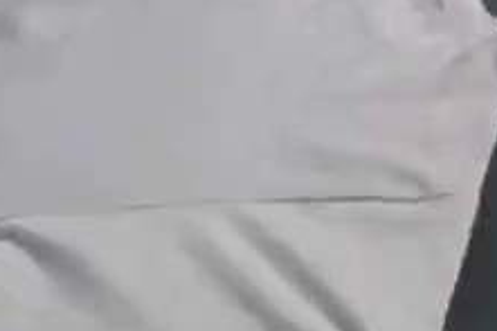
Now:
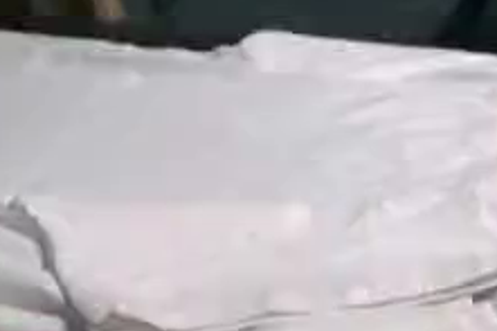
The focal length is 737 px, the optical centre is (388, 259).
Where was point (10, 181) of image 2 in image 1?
[61, 20]
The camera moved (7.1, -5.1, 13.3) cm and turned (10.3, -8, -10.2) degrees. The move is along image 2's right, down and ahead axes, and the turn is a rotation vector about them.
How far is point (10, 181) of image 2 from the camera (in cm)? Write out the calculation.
Match in image 1: (61, 20)
Lens distortion: small
Without the rotation = (61, 20) rotated by (-10.3, 8, 10.2) degrees = (220, 127)
Parallax in x = 220 − 10 = 210 px
Pixels from centre = 220 − 388 = -168 px
Depth = (focal length × move right − pixels from centre × move ahead) / parallax = (737 × 7.1 − (-168) × 13.3) / 210 = (5232.7 − (-2234.4)) / 210 = 7467.1 / 210 = 35.6 cm
